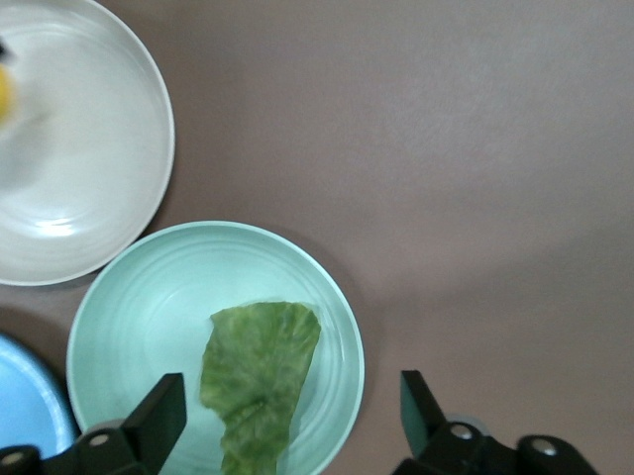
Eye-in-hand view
| the lettuce @ [260, 371] observed depth | 25.0 centimetres |
| the spot at [459, 142] observed depth | 26.2 centimetres |
| the spot at [42, 46] observed depth | 25.2 centimetres |
| the spot at [40, 59] observed depth | 25.3 centimetres |
| the spot at [437, 418] observed depth | 11.5 centimetres |
| the spot at [161, 152] observed depth | 25.1 centimetres |
